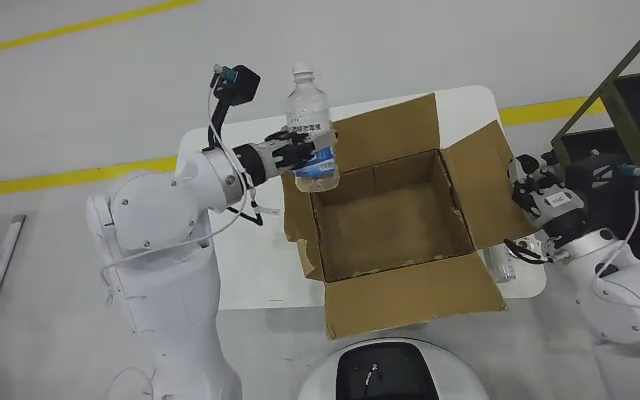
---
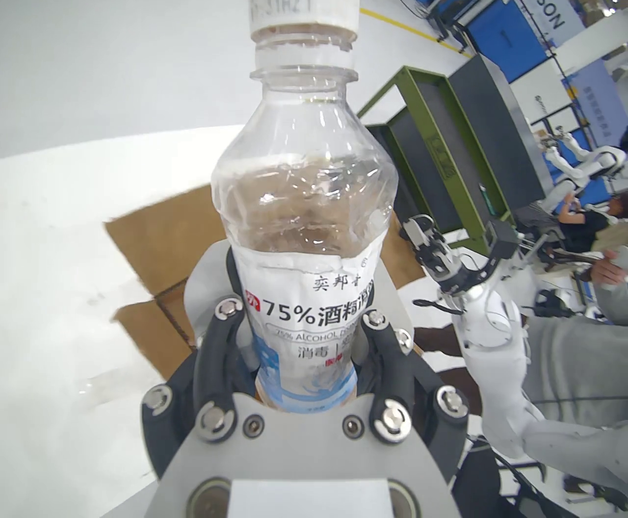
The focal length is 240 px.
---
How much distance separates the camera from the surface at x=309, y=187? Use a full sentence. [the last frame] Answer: The camera is separated from the surface at x=309, y=187 by 0.066 metres.
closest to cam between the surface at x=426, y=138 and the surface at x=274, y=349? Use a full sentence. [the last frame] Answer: The surface at x=426, y=138 and the surface at x=274, y=349 differ in depth, and the closer of them is the surface at x=274, y=349.
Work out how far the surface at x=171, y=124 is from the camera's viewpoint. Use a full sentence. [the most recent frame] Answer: The distance between the camera and the surface at x=171, y=124 comes out to 1.118 metres.
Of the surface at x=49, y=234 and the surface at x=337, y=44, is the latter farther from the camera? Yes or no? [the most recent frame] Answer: no
